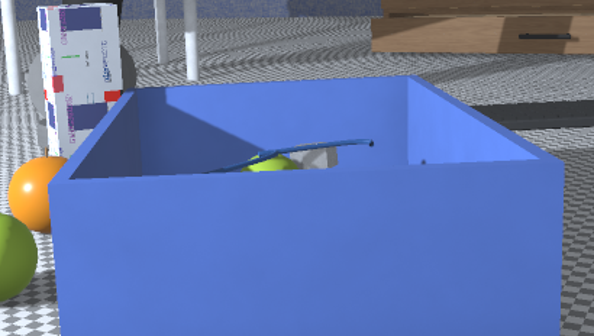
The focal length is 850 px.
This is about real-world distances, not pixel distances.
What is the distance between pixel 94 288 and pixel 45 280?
186 millimetres

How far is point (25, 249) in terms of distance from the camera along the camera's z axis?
61.2 centimetres

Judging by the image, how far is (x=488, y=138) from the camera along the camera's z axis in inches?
24.22

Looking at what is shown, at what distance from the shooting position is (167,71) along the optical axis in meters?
1.995

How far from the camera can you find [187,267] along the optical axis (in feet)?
1.656

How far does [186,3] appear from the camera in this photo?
1785mm

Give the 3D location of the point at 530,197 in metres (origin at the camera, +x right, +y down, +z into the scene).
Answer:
(0.135, 0.017, 0.511)

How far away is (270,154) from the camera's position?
75.8cm

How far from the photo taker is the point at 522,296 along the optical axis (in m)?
0.525

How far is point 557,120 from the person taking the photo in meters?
1.195

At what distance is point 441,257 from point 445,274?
1.1 cm

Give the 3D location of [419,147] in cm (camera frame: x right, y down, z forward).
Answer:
(11.9, -2.1, 84.6)

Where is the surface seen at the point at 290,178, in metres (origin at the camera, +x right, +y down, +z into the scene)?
(-0.004, 0.006, 0.497)

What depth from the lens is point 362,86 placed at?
88.3 cm
